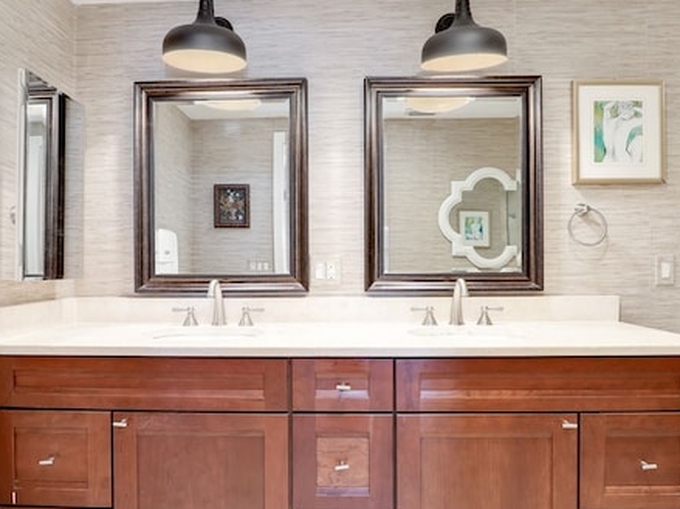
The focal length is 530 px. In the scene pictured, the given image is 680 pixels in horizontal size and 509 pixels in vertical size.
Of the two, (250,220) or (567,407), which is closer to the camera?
(567,407)

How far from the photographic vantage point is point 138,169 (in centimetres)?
210

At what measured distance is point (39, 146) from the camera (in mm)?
1810

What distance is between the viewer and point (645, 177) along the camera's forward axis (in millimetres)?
2207

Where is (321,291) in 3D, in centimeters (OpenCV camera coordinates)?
(-8, 15, 214)

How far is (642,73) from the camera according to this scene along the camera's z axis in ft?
7.32

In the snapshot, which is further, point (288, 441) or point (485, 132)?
point (485, 132)

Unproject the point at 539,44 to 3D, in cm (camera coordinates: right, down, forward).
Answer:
(81, -86, 220)

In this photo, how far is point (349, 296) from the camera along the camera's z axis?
2.14 metres

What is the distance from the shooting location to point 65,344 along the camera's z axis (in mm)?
1554

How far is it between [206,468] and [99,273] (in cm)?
99

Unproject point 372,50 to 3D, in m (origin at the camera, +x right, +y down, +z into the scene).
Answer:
(0.13, -0.84, 2.16)

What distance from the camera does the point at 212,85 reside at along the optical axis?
6.93 feet

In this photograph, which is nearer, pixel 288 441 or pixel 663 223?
pixel 288 441

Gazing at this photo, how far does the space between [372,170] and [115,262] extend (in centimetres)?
112

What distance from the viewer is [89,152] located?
83.6 inches

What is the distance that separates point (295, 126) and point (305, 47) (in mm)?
334

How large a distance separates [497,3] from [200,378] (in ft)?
6.12

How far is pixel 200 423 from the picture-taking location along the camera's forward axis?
5.15 feet

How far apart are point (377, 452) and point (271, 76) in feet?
4.87

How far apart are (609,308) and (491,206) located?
0.62 m
